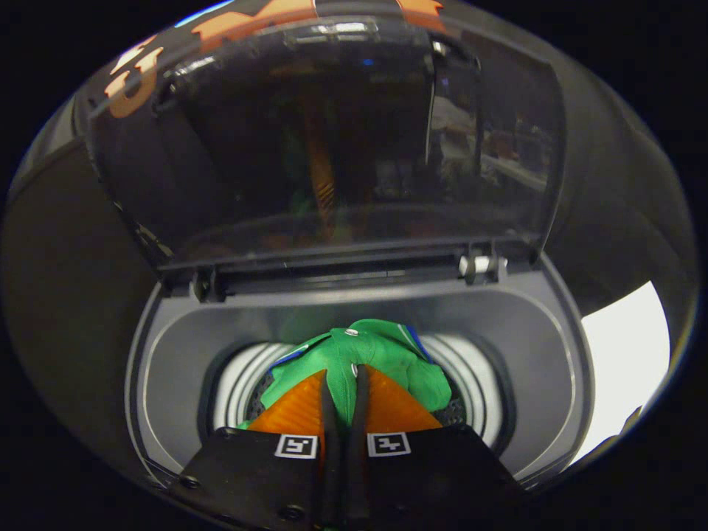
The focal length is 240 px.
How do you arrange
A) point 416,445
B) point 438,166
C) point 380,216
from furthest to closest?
point 380,216 → point 438,166 → point 416,445

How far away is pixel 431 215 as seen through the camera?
0.531 feet

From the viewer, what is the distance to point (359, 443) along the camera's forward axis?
6.3 centimetres

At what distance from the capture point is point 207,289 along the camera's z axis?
0.553 feet

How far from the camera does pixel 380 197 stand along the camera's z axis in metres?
0.152

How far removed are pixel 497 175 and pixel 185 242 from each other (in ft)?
0.787

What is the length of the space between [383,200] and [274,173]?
7.2 centimetres

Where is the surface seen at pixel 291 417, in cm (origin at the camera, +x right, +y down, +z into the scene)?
(-2.6, 7.4, 8.1)

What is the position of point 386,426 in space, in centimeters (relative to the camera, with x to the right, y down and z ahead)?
(1.4, 7.3, 7.5)

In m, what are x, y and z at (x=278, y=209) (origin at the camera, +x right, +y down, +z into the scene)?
(-0.050, -0.043, 0.152)

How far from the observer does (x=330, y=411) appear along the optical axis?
0.086 metres

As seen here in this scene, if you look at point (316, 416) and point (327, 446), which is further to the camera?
point (316, 416)

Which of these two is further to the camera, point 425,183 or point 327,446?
point 425,183

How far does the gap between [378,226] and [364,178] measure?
1.64 inches

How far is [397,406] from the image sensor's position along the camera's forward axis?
0.294 ft

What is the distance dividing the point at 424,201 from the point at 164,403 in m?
0.250

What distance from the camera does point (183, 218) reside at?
0.144 meters

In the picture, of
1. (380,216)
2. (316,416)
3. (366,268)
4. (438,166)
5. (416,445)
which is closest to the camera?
(416,445)

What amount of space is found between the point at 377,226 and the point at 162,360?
0.641 ft

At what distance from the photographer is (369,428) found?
0.241 ft

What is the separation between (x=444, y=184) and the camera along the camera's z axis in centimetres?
14.4

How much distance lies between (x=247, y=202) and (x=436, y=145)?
0.421ft

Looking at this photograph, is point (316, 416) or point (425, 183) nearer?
point (316, 416)
